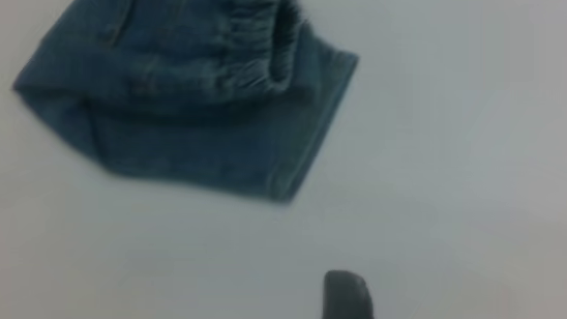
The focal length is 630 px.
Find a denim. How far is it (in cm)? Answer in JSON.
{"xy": [184, 69], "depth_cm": 54.9}
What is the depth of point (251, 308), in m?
0.48
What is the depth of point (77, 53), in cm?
58.3
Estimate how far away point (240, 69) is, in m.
0.54
